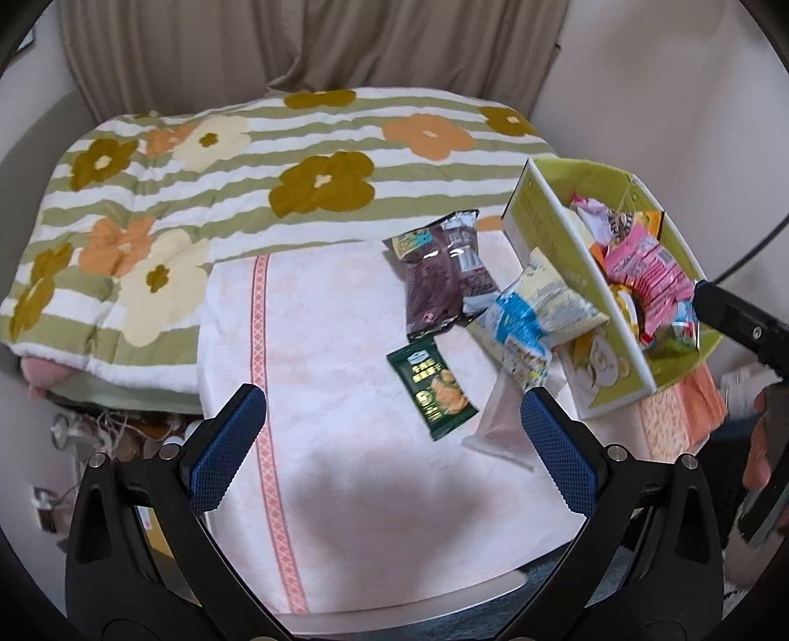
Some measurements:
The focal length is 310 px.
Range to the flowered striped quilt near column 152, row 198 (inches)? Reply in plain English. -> The estimated depth of the flowered striped quilt near column 152, row 198 from the camera is 25.1in.
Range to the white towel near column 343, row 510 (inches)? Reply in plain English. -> The estimated depth of the white towel near column 343, row 510 from the camera is 9.1in.
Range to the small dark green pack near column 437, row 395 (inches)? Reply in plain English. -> The estimated depth of the small dark green pack near column 437, row 395 from the camera is 11.4in.
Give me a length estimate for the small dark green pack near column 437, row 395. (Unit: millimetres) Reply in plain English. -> The length of the small dark green pack near column 437, row 395 is about 97mm.
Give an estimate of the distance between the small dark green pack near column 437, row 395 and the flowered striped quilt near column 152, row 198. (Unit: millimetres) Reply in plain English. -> The real-world distance between the small dark green pack near column 437, row 395 and the flowered striped quilt near column 152, row 198 is approximately 918mm.
